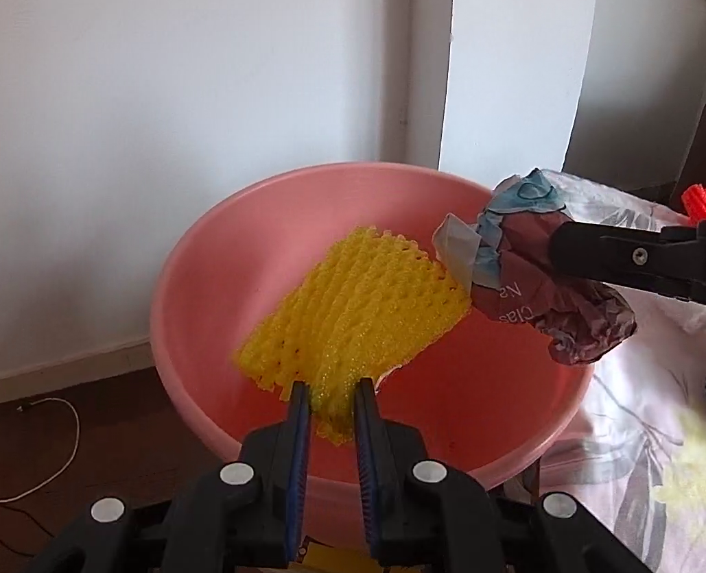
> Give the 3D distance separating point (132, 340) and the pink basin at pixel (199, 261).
601 millimeters
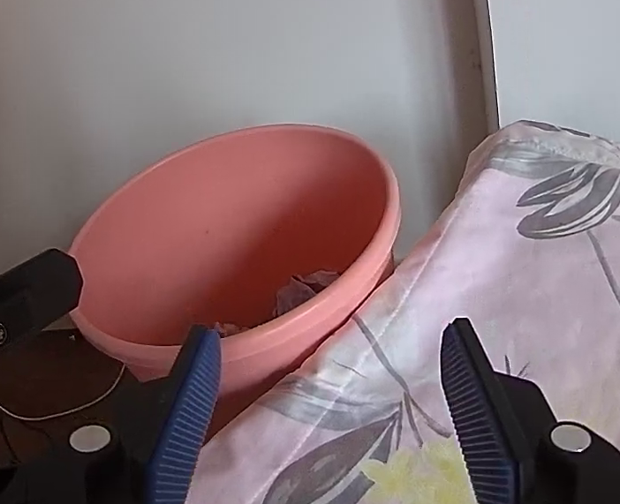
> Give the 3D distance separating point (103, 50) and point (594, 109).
676 millimeters
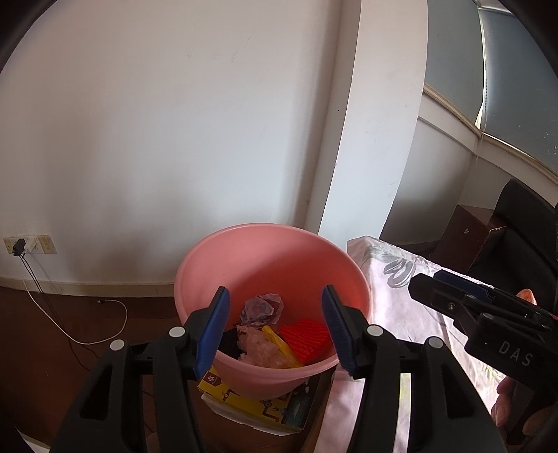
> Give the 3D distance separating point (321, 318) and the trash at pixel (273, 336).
81 millimeters
